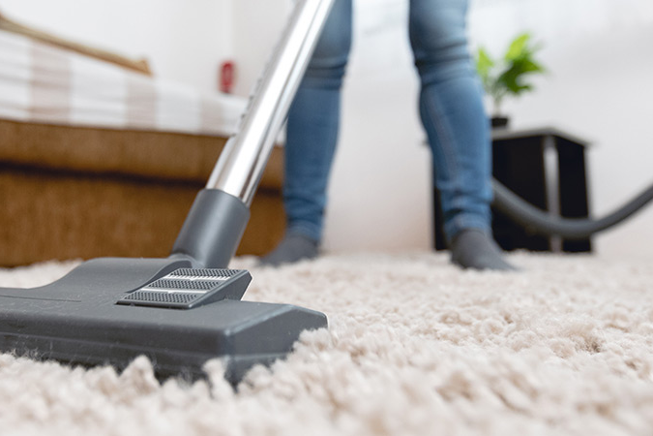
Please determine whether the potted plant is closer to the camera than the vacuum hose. Nope
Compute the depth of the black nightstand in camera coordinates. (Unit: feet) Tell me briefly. Depth: 5.3 feet.
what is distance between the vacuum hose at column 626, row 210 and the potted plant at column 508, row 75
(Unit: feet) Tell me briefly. Approximately 1.4 feet.
